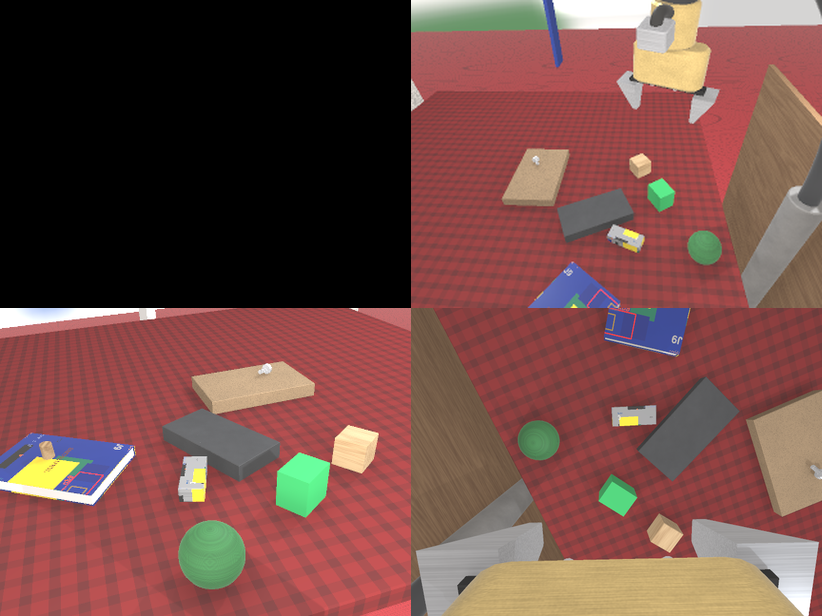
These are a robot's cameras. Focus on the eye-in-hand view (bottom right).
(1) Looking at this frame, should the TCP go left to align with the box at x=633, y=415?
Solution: no
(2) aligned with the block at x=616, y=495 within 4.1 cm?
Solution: no
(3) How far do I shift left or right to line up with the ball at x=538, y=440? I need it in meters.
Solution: About 0.120 m left.
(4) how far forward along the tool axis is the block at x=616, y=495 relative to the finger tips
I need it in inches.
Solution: Around 10.3 in to go.
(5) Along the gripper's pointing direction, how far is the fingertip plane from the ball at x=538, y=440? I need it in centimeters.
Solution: I'd say 24.0 cm.
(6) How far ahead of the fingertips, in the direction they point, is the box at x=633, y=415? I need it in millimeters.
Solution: Estimated 288 mm.
